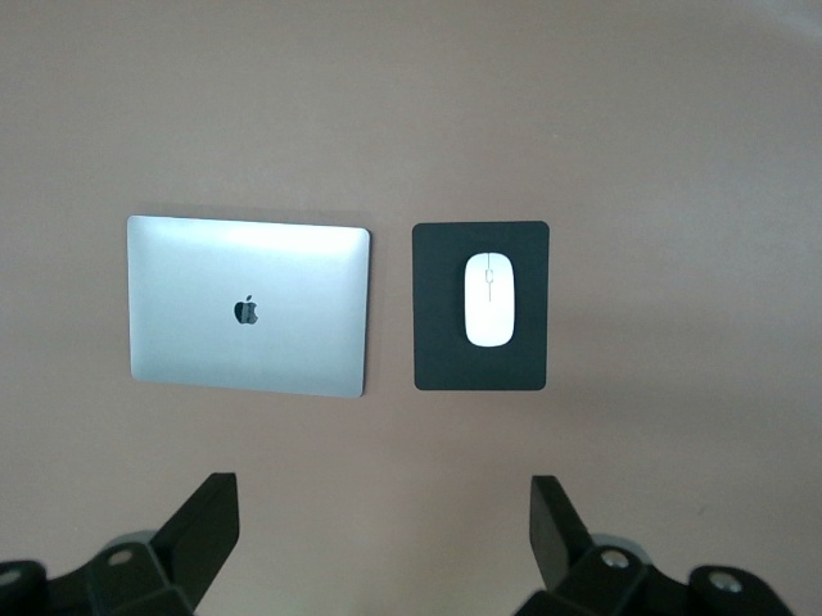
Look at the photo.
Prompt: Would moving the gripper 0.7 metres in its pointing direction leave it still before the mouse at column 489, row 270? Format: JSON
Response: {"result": false}

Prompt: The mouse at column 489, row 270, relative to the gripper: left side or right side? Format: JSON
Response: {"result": "right"}

